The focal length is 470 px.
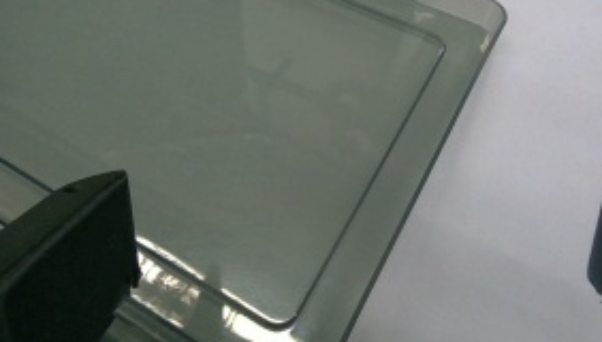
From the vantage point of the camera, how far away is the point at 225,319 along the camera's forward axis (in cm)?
13.7

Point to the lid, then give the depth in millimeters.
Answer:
[186,101], 164 millimeters

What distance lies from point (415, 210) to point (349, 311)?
0.037 m

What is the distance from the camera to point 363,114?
15.6cm

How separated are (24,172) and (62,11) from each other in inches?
2.62

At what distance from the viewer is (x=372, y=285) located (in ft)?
0.455

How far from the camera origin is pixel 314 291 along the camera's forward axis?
5.47 inches

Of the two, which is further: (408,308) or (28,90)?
(28,90)

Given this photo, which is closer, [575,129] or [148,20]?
[575,129]

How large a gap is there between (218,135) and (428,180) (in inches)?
2.79

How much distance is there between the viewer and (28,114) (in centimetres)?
16.6

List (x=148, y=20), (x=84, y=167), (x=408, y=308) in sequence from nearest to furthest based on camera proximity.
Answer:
1. (x=408, y=308)
2. (x=84, y=167)
3. (x=148, y=20)

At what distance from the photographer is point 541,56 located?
6.07 inches

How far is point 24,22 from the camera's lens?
0.182 meters

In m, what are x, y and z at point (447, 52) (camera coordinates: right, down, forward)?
(0.051, -0.041, 0.158)

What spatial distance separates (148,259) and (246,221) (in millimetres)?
32

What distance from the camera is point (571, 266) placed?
133 mm

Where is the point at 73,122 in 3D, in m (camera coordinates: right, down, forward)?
(-0.079, -0.017, 0.163)
